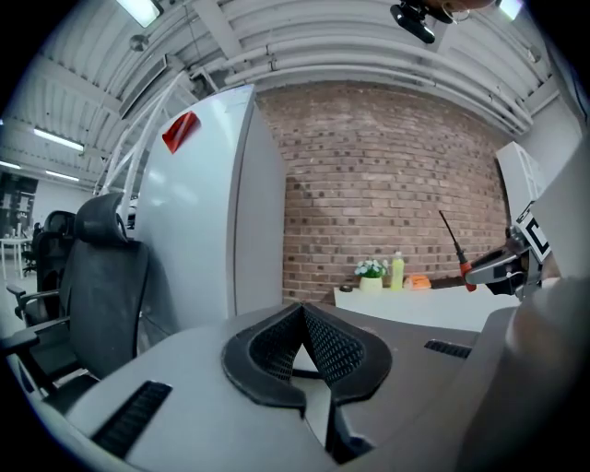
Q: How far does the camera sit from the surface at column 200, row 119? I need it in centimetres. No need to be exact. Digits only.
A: 32
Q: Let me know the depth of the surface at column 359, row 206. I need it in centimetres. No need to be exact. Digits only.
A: 81
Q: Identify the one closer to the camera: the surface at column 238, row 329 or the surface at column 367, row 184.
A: surface at column 238, row 329
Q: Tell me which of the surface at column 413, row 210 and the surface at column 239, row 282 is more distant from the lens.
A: surface at column 413, row 210
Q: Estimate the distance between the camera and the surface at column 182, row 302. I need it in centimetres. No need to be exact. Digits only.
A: 30
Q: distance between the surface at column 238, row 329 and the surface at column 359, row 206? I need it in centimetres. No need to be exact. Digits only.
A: 88
